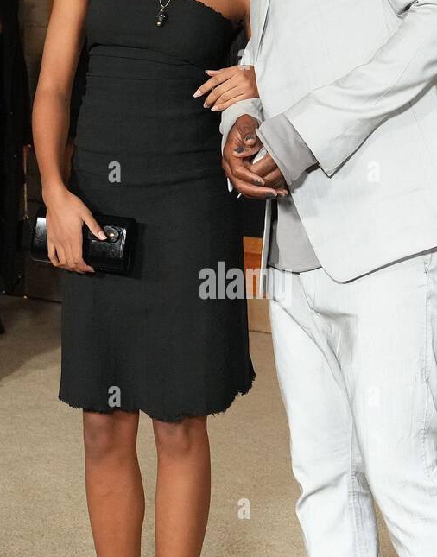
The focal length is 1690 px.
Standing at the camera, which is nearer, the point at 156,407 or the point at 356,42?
the point at 356,42

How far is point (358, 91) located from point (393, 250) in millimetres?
265

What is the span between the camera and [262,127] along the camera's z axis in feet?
8.89

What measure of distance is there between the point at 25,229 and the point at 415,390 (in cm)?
102

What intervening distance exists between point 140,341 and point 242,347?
0.22 meters

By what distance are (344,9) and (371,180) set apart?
0.28 metres

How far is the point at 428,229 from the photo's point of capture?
8.82 feet

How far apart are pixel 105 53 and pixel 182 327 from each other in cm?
54

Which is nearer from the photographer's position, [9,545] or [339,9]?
[339,9]

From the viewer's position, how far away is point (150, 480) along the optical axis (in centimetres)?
507

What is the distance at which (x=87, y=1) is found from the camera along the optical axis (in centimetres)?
322

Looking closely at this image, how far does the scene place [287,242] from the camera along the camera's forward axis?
2.89 m

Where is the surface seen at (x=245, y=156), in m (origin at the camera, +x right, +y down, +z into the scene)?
(0.04, -0.20, 2.74)

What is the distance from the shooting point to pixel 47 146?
10.5ft

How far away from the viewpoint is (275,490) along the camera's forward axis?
505cm

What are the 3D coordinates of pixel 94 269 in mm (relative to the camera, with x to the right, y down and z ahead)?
(-231, -16, 3162)

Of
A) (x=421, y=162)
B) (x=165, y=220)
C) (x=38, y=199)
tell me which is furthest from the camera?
(x=38, y=199)

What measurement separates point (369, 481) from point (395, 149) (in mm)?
550

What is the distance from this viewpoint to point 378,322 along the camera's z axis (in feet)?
8.97

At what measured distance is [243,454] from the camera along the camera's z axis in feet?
17.9

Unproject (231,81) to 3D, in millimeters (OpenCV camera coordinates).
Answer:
(23, -331, 2850)

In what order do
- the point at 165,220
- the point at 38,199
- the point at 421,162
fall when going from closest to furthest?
1. the point at 421,162
2. the point at 165,220
3. the point at 38,199
